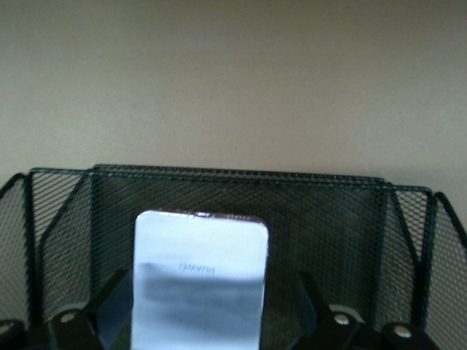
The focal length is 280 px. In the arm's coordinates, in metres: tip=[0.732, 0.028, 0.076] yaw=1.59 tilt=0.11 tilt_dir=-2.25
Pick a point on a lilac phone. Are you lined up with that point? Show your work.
Lilac phone: at (201, 285)
Going straight down, the gripper lands at: (216, 278)
Gap right in the image ≈ -0.007 m
Gap up in the image ≈ -0.001 m
Image right, in the arm's axes = (cos(yaw), sin(yaw)) = (cos(1.59), sin(1.59)) = (-0.019, 1.000)
Image up, in the arm's axes = (-sin(yaw), cos(yaw)) = (-1.000, -0.019)
Move = gap right × image right + gap up × image up = -0.007 × (-0.019, 1.000) + (-0.001) × (-1.000, -0.019) = (0.001, -0.007) m
New position = tip + move = (0.732, 0.028) + (0.001, -0.007) = (0.733, 0.021) m
Length of the move = √(0.001² + (-0.007)²) = 0.007 m
Lined up (within 0.02 m)? 0.007 < 0.02, so yes
